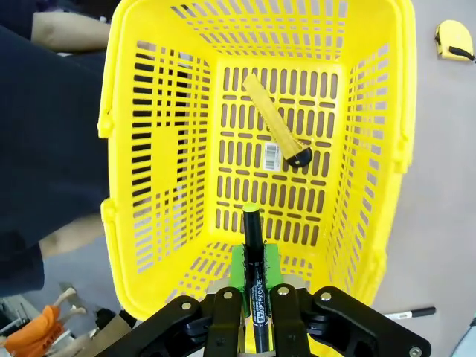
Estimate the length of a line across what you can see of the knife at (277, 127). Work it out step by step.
Real span ~ 14.0 cm
Endpoints: (244, 83), (305, 165)
Span in pixels = sqrt((305 - 244)**2 + (165 - 83)**2) = 102 px
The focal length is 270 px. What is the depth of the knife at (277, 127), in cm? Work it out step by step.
Distance = focal length * real span / span in pixels = 270 * 14.0 / 102 = 37.1 cm
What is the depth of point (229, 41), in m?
0.296
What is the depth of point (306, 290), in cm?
10.6
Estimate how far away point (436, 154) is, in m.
0.305
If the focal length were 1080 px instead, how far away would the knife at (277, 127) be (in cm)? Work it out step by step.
Distance = focal length * real span / span in pixels = 1080 * 14.0 / 102 = 148.2 cm
